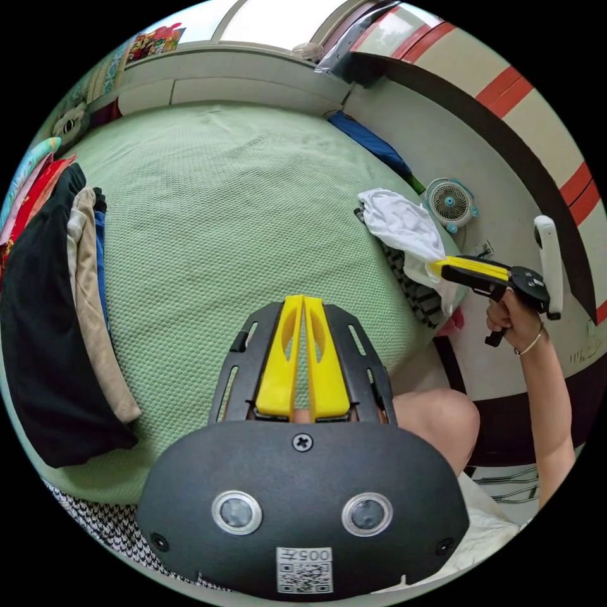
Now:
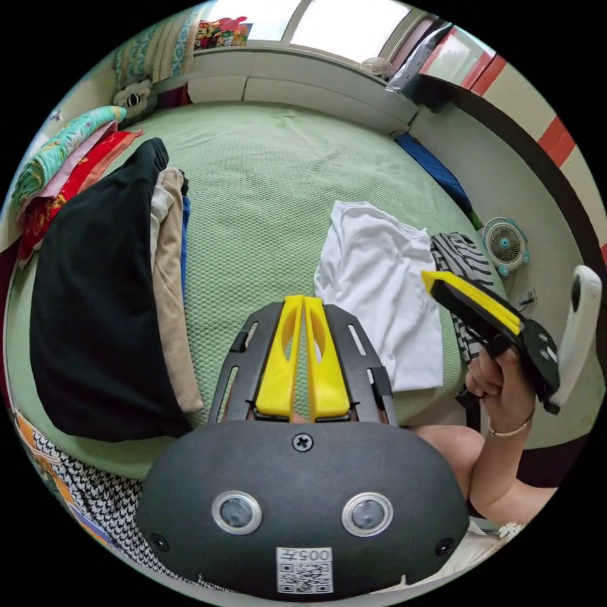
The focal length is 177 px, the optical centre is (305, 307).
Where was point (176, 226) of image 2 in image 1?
[90, 241]
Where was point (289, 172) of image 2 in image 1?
[205, 165]
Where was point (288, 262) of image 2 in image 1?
[200, 252]
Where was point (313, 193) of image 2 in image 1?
[228, 180]
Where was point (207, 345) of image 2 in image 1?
[134, 353]
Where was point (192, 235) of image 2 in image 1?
[110, 247]
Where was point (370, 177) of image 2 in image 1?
[294, 155]
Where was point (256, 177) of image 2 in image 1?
[171, 176]
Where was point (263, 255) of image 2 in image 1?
[176, 251]
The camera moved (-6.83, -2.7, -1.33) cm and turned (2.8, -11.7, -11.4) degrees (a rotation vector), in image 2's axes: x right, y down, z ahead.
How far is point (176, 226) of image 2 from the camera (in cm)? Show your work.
Match in image 1: (90, 241)
Lens distortion: too large to triangulate
Depth ~ 19.5 cm
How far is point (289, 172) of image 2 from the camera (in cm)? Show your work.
Match in image 1: (205, 165)
Lens distortion: too large to triangulate
Depth ~ 39.8 cm
